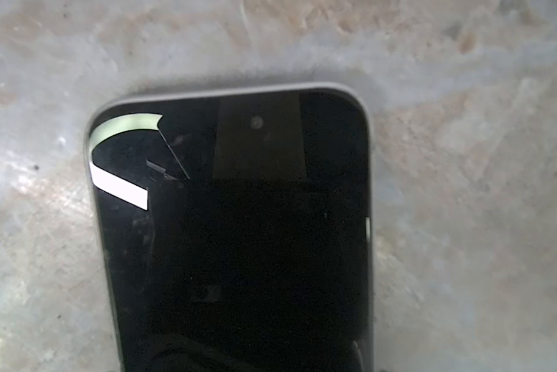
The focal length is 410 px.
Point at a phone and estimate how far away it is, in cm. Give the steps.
Position in the image: (238, 240)
Opposite edges: (112, 313), (373, 306)
Span in the image = sqrt((373 - 112)**2 + (313 - 306)**2) = 261 px
Physical span ~ 6.9 cm
Depth = focal length * physical span / span in the image = 410 * 6.9 / 261 = 10.8 cm
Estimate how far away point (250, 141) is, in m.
0.099
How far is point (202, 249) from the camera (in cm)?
10.5
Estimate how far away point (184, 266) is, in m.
0.106
